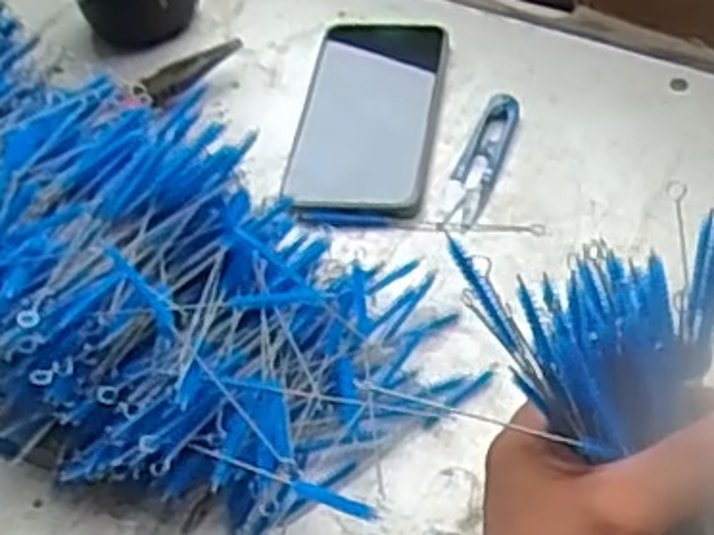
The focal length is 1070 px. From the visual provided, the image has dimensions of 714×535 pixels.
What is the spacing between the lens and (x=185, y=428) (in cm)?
47.3

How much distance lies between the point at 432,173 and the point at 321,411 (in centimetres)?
18.4

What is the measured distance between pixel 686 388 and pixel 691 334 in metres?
0.020

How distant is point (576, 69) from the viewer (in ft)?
2.196

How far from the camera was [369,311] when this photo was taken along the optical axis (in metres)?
0.524

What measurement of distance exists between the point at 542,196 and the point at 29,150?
0.864 ft

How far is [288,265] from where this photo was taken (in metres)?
0.529

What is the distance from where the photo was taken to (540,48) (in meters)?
0.686

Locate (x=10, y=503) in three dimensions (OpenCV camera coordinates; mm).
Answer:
(-152, 109, 512)

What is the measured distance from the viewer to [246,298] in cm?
51.1

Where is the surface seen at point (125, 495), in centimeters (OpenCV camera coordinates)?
(-9.9, 10.3, 49.4)

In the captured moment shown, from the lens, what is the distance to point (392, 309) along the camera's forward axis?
52.9 cm

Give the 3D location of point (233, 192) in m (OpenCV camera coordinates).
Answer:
(-0.057, -0.035, 0.556)

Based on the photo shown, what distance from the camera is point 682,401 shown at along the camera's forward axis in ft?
1.191

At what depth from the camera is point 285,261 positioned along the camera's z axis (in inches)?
20.93
